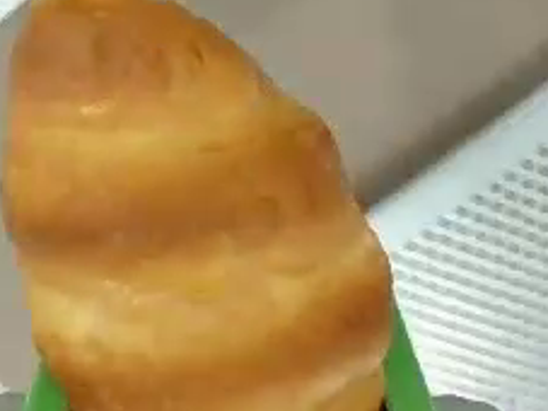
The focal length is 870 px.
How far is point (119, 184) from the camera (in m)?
0.101
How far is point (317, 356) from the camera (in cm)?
10.1
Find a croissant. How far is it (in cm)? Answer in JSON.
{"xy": [206, 269], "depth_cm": 9.9}
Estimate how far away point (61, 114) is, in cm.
10.3
